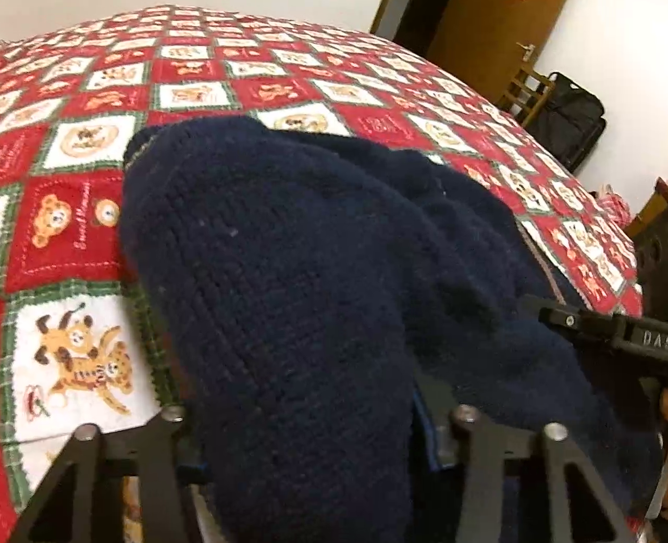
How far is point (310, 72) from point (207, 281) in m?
0.432

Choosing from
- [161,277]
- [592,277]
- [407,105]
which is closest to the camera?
[161,277]

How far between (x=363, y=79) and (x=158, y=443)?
21.38 inches

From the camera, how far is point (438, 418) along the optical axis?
0.078 metres

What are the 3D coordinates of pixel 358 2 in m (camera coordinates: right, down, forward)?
(0.184, -1.780, 1.548)

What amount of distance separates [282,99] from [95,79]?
255 mm

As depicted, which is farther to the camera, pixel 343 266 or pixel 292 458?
pixel 343 266

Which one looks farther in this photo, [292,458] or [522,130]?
[522,130]

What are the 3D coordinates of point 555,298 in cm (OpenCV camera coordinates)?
(14.2, 1.7, 16.8)

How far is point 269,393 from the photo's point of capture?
0.232 ft

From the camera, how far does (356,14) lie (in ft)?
5.329

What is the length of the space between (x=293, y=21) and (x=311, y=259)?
1140mm

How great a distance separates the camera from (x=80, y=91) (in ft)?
0.769

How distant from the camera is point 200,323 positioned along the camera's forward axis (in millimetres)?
77

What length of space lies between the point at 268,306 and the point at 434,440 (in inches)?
2.19

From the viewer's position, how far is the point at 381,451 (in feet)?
0.234

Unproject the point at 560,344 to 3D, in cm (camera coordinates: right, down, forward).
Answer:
(11.8, 3.7, 13.1)

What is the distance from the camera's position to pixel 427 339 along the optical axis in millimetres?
119

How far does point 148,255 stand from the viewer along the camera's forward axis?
0.090 metres

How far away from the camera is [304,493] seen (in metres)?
0.060

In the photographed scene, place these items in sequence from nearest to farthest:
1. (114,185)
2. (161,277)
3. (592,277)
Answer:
(161,277)
(114,185)
(592,277)

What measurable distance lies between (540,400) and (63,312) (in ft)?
0.748

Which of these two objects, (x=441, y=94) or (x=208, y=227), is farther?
(x=441, y=94)
